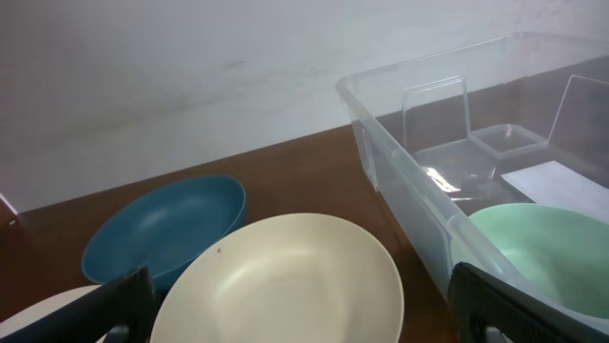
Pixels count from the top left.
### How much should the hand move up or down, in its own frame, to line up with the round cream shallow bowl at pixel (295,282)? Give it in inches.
Down 6.5 in

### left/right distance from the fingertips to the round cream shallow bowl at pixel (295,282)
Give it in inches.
Left 0.4 in

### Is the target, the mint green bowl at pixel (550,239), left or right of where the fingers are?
Right

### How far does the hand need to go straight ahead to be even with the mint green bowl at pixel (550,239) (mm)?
~132 mm

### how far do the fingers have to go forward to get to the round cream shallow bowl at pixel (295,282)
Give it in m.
~0.161 m

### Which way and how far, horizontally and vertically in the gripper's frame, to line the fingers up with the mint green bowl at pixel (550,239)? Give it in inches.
Right 8.0 in, down 3.5 in

